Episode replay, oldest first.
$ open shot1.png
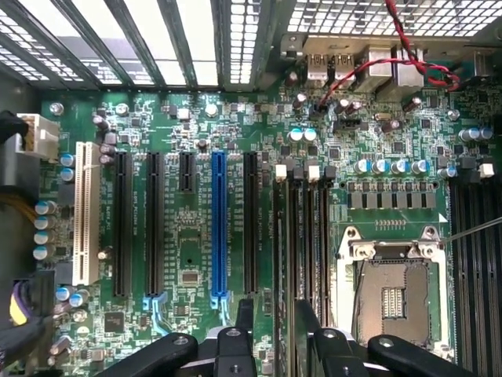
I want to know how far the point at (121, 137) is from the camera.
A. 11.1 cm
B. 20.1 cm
B
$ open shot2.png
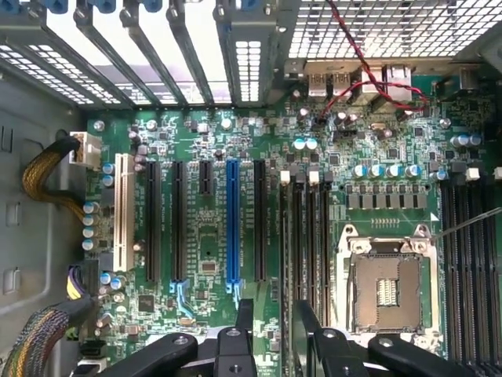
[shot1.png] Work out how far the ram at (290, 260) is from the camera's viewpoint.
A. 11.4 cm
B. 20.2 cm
B
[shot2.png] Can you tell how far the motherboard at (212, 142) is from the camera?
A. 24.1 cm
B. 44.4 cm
A
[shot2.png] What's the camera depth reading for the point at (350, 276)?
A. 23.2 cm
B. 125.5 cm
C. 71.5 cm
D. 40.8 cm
A
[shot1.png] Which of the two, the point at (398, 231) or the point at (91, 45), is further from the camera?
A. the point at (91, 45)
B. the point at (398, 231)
B
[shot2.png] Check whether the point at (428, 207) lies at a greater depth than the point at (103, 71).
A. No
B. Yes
B
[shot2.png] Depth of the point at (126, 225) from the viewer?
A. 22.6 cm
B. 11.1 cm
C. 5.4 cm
A
